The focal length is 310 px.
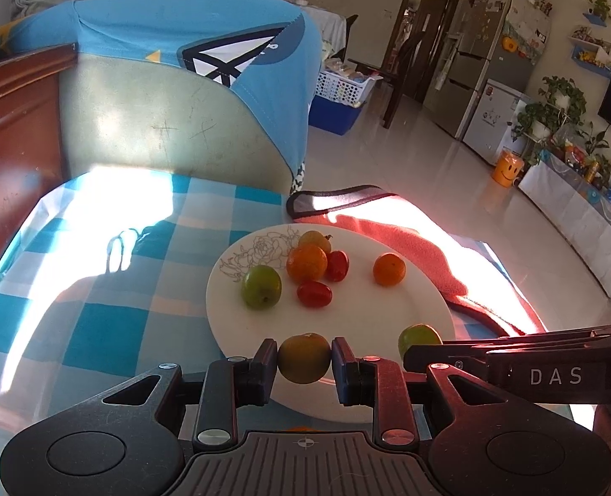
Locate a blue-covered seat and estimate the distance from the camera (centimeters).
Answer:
[180, 85], 29.2 centimeters

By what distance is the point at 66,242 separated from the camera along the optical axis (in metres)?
0.239

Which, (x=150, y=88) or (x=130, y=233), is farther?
(x=150, y=88)

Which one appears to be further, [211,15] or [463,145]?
[463,145]

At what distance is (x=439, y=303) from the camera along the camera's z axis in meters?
0.265

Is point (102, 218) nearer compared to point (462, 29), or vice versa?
point (102, 218)

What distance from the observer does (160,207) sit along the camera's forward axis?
12.16 inches

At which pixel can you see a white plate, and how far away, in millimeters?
[391, 312], 255 millimeters

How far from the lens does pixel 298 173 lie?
0.450 metres

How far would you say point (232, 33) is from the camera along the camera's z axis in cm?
26.5

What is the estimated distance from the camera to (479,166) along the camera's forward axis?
7.211ft

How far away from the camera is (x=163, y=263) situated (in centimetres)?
24.9

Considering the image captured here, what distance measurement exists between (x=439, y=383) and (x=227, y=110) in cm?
33.2

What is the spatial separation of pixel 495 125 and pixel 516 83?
651 millimetres

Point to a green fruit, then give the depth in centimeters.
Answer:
[261, 287], 21.9 centimeters

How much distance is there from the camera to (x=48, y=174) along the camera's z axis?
0.898ft

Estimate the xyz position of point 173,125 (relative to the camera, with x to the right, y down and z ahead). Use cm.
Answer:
(-15.2, -14.3, 32.2)

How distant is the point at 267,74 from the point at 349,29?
2.433 metres

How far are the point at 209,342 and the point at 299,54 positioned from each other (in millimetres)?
293

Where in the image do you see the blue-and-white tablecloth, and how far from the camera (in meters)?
[96,308], 0.195 meters

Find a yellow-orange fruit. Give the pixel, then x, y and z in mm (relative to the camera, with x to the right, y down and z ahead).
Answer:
(305, 358), at (0, 48, 131)

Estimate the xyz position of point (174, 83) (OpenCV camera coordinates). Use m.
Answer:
(-0.142, -0.182, 0.290)
